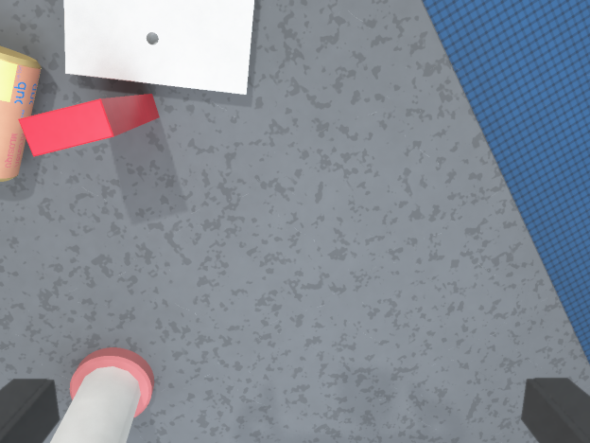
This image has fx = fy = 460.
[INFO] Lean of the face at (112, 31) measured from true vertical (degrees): 90
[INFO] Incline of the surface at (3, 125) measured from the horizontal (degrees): 51
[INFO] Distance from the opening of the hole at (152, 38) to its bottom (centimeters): 1.8
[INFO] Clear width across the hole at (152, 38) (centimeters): 1.1
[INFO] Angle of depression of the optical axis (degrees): 72
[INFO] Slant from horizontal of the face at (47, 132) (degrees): 0
